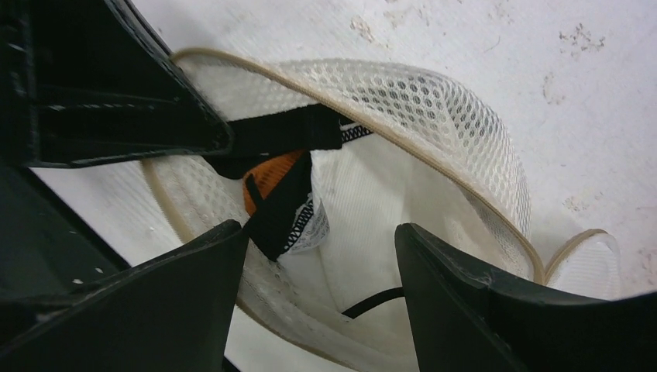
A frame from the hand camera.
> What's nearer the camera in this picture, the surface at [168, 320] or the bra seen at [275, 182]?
The surface at [168, 320]
